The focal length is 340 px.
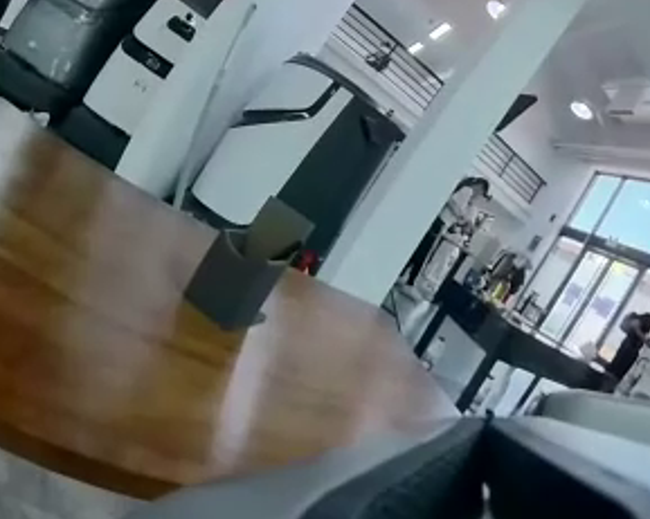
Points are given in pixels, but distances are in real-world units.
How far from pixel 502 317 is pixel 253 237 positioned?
99.4 cm

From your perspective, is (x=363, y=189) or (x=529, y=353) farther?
(x=363, y=189)

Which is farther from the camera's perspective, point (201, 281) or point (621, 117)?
point (621, 117)

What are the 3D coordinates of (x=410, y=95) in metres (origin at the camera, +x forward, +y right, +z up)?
(5.972, 1.431, 3.138)

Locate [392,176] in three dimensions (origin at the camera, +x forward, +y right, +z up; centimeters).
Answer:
(119.0, 22.7, 29.9)

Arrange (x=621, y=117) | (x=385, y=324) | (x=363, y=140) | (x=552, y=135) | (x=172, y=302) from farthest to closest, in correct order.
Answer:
(x=552, y=135), (x=621, y=117), (x=363, y=140), (x=385, y=324), (x=172, y=302)

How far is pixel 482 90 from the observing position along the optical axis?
3.479ft

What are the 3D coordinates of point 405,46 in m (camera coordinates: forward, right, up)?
(5.748, 1.243, 4.074)

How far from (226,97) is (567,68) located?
6275 mm

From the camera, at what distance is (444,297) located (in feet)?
4.883

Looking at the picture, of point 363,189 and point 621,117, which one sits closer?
point 363,189

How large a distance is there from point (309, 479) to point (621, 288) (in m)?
7.026

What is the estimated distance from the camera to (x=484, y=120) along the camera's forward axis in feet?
3.579

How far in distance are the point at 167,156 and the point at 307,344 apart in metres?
1.209

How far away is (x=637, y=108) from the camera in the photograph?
3804 mm

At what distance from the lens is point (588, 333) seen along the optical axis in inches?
196.52

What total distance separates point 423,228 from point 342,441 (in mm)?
959

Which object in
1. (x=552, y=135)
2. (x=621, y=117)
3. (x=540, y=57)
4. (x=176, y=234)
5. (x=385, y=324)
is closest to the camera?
(x=176, y=234)

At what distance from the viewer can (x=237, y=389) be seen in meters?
0.363

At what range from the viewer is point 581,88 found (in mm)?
4754

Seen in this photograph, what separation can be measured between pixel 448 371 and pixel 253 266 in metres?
1.482

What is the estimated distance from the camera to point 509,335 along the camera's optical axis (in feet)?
3.528

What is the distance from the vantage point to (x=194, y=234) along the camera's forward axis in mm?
678
